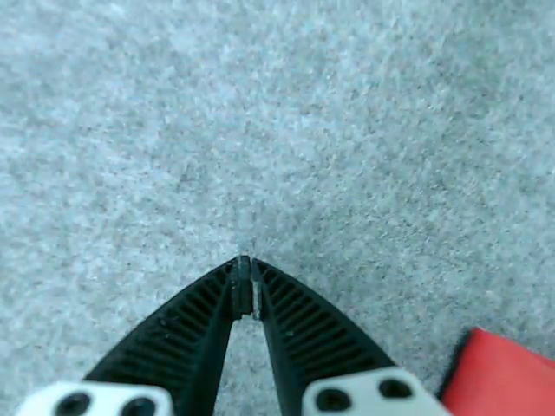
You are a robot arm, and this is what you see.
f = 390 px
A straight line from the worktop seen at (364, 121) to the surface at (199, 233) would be 2.5 in long.
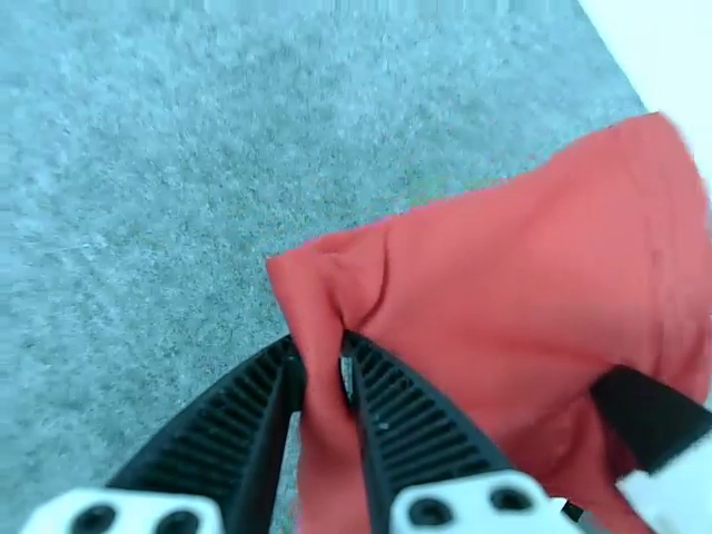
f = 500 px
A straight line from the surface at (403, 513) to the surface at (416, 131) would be 10.9 in long.
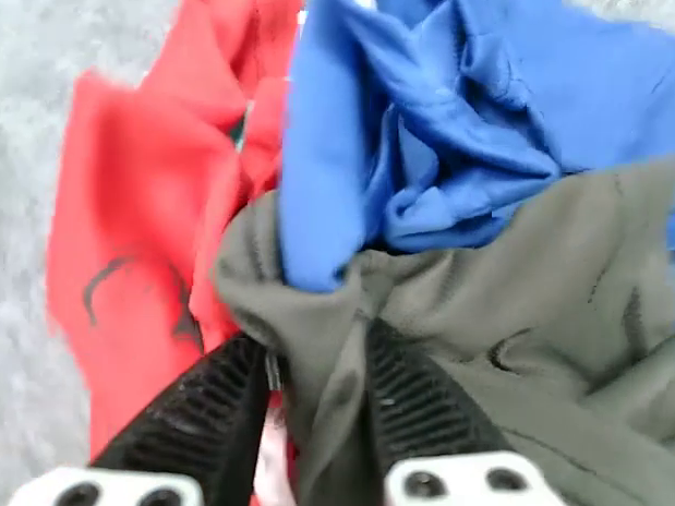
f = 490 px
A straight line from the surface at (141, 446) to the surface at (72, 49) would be 6.0 in long.
